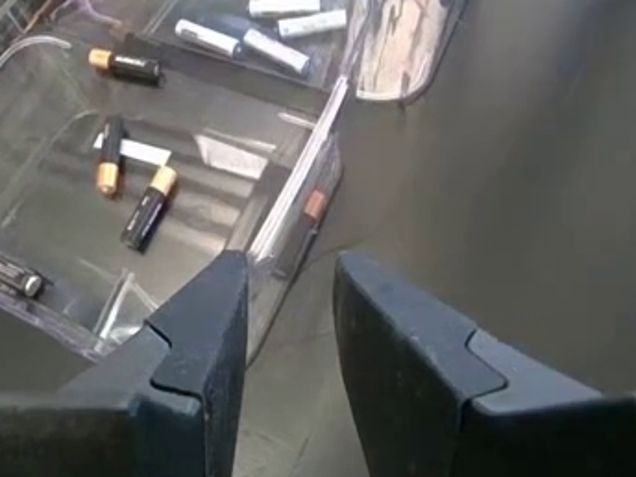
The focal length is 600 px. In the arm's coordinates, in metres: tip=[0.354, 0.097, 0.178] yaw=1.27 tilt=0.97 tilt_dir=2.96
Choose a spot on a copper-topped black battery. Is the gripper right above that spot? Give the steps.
Copper-topped black battery: at (113, 124)
Spot straight below the gripper: (335, 453)
Error right in the picture: about -0.105 m
Error up in the picture: about 0.167 m
Picture right, in the arm's axes = (cos(yaw), sin(yaw)) = (cos(1.27), sin(1.27)) = (0.296, 0.955)
Picture up, in the arm's axes = (-sin(yaw), cos(yaw)) = (-0.955, 0.296)
Move = error right * picture right + error up * picture up = -0.105 * (0.296, 0.955) + 0.167 * (-0.955, 0.296) = (-0.191, -0.051) m
New position = tip + move = (0.354, 0.097) + (-0.191, -0.051) = (0.163, 0.046) m
Length of the move = sqrt((-0.191)^2 + (-0.051)^2) = 0.198 m
Lined up (within 0.02 m)? 0.198 >= 0.02, so no
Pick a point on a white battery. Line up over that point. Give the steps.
White battery: at (318, 23)
Spot straight below the gripper: (335, 453)
Error right in the picture: about 0.013 m (measured in the arm's xy plane; from this camera angle, the point appears left of the landing spot)
Error up in the picture: about 0.220 m
Picture right, in the arm's axes = (cos(yaw), sin(yaw)) = (cos(1.27), sin(1.27)) = (0.296, 0.955)
Picture up, in the arm's axes = (-sin(yaw), cos(yaw)) = (-0.955, 0.296)
Move = error right * picture right + error up * picture up = 0.013 * (0.296, 0.955) + 0.220 * (-0.955, 0.296) = (-0.206, 0.078) m
New position = tip + move = (0.354, 0.097) + (-0.206, 0.078) = (0.148, 0.175) m
Length of the move = sqrt((-0.206)^2 + 0.078^2) = 0.220 m
Lined up already (within 0.02 m)? 0.220 >= 0.02, so no
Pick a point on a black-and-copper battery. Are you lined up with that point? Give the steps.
Black-and-copper battery: at (150, 207)
Spot straight below the gripper: (335, 453)
Error right in the picture: about -0.080 m
Error up in the picture: about 0.113 m
Picture right, in the arm's axes = (cos(yaw), sin(yaw)) = (cos(1.27), sin(1.27)) = (0.296, 0.955)
Picture up, in the arm's axes = (-sin(yaw), cos(yaw)) = (-0.955, 0.296)
Move = error right * picture right + error up * picture up = -0.080 * (0.296, 0.955) + 0.113 * (-0.955, 0.296) = (-0.132, -0.043) m
New position = tip + move = (0.354, 0.097) + (-0.132, -0.043) = (0.222, 0.054) m
Length of the move = sqrt((-0.132)^2 + (-0.043)^2) = 0.139 m
Lined up (within 0.02 m)? 0.139 >= 0.02, so no
